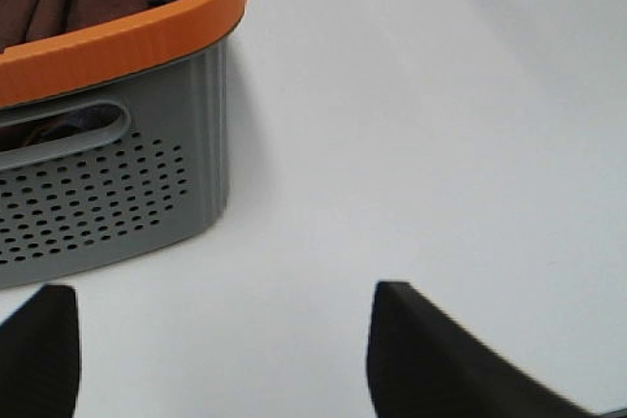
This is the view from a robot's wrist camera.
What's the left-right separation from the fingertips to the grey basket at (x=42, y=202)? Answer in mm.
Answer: Roughly 93 mm to the left.
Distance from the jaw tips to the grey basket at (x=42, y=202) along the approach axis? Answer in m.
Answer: 0.215 m in the pointing direction.
